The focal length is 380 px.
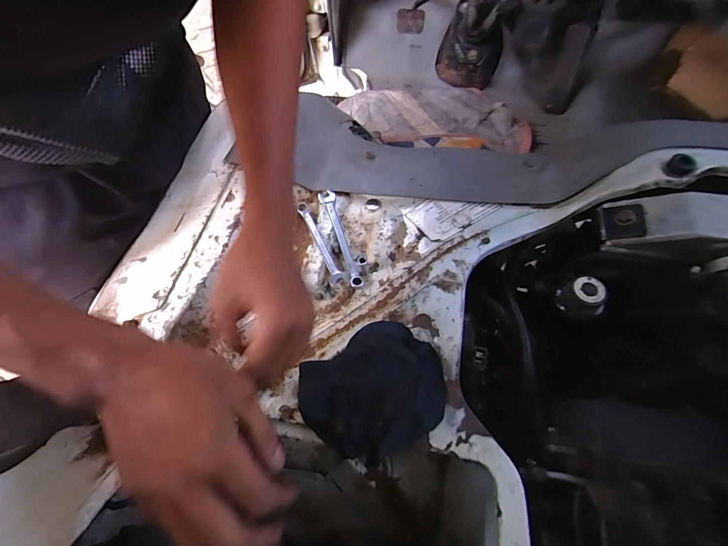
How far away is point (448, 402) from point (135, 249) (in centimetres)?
42.2

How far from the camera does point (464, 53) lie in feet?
2.916

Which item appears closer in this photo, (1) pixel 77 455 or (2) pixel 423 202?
(1) pixel 77 455

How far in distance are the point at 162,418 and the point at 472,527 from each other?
0.369m

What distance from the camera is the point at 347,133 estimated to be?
0.608 metres

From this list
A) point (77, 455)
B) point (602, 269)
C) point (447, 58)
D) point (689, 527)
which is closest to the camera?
point (689, 527)

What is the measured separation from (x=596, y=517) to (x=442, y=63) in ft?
3.133

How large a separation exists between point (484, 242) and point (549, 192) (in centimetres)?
12.7

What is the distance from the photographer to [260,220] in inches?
12.71

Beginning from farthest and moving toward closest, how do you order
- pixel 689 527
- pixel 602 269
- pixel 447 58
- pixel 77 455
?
pixel 447 58 > pixel 602 269 > pixel 77 455 > pixel 689 527

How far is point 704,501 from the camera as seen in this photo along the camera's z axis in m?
0.335

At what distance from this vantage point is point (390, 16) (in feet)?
3.185

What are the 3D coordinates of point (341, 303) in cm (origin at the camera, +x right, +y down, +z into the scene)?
(-2.7, 3.7, 45.6)

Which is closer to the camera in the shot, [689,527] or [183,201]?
[689,527]

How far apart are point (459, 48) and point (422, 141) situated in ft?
0.848

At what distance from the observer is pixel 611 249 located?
437 millimetres

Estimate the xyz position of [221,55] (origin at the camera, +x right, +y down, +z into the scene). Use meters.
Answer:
(-0.129, -0.196, 0.343)

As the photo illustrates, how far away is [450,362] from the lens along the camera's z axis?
1.334 feet

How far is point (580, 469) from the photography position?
0.402 metres

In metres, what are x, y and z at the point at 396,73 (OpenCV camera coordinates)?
(0.086, -0.531, 1.011)

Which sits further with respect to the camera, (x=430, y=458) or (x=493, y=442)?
(x=430, y=458)

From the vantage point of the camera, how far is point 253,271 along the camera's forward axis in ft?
1.008

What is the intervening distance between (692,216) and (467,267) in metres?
0.243
